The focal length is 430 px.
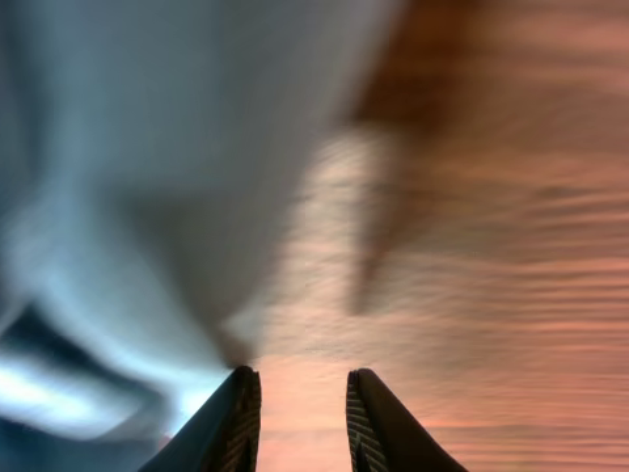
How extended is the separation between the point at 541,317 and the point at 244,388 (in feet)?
0.236

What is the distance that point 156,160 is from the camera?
7.9cm

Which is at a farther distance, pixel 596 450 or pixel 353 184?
pixel 596 450

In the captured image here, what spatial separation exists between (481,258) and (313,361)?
5.4 cm

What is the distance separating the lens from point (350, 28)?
2.47 inches

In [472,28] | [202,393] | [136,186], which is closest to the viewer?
[472,28]

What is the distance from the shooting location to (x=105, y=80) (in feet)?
0.227

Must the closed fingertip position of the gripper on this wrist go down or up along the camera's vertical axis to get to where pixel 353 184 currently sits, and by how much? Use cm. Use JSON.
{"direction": "up", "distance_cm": 4.4}

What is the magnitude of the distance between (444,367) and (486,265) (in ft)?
0.131

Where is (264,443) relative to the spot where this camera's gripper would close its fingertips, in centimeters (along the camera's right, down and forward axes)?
(-1.6, 4.2, 6.1)

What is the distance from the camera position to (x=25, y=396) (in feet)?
0.446

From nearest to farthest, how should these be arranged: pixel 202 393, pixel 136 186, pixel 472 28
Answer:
pixel 472 28 < pixel 136 186 < pixel 202 393

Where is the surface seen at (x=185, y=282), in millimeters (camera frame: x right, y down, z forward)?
(-31, 11, 100)

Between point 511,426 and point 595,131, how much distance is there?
0.344 ft

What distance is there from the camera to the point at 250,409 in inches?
3.42

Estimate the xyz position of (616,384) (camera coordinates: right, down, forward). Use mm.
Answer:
(84, 41, 119)

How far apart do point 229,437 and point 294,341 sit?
0.161 ft

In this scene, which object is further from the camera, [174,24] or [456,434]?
[456,434]

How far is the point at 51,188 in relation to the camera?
0.084 meters

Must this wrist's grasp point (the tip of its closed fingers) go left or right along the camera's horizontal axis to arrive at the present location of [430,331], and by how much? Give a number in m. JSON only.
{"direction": "right", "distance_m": 0.032}

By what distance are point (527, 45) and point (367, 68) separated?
0.023 meters

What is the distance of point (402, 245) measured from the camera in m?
0.090

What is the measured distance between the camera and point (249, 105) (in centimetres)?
7.1

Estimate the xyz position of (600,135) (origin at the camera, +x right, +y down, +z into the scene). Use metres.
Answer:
(0.048, -0.017, 0.072)

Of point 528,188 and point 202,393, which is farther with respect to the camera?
point 202,393

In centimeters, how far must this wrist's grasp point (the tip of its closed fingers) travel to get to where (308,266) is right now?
2.8

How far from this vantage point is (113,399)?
13.7 cm
